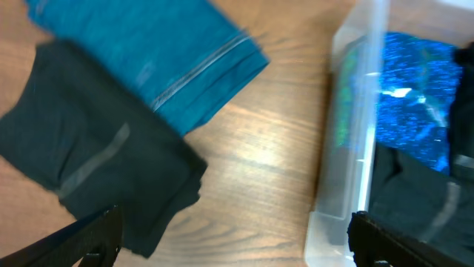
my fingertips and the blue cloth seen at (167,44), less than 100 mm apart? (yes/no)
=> no
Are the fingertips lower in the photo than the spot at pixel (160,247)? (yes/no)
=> No.
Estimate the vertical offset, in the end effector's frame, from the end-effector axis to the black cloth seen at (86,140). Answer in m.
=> Shift 0.056 m down.
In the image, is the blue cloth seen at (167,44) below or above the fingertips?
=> The blue cloth seen at (167,44) appears above the fingertips in the image.
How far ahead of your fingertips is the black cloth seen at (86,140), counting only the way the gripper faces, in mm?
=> Roughly 173 mm.
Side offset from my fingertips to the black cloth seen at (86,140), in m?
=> Something like 0.175 m to the left.
